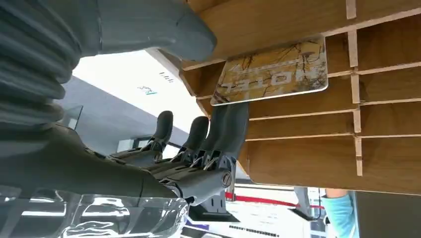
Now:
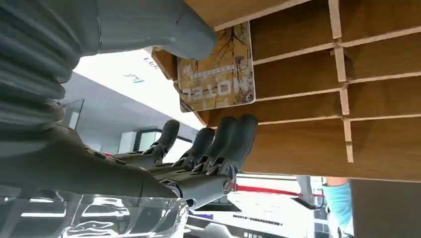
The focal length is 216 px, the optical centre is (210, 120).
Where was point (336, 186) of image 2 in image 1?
[335, 198]
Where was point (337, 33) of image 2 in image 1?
[354, 62]
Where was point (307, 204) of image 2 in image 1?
[305, 215]
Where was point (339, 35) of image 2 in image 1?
[356, 64]
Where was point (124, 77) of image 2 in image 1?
[137, 89]
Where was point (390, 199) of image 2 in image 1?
[395, 211]
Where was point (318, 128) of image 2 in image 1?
[328, 143]
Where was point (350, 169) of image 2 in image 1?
[359, 182]
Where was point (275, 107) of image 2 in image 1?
[291, 123]
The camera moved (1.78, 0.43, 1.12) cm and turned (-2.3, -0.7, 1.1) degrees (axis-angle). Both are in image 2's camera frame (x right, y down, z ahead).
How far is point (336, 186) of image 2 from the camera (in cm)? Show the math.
Match in image 1: (335, 198)
Lens distortion: small
Corrected for the turn = (335, 198) rotated by (2.3, 0.7, -1.1) degrees = (338, 186)
Shift in x = 338 - 336 = 2 px, too small to triangulate
Depth: about 77.1 cm
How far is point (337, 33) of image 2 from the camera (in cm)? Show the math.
Match in image 1: (354, 62)
Lens distortion: small
Corrected for the turn = (354, 62) rotated by (2.3, 0.7, -1.1) degrees = (358, 49)
Shift in x = 358 - 337 = 21 px
Pixels from centre = 358 - 210 = 148 px
Depth = (focal length * move right - pixels from centre * move ahead) / shift = (216 * 1.78 - 148 * 1.12) / 21 = (384.48 - 165.76) / 21 = 218.72 / 21 = 10.4 cm
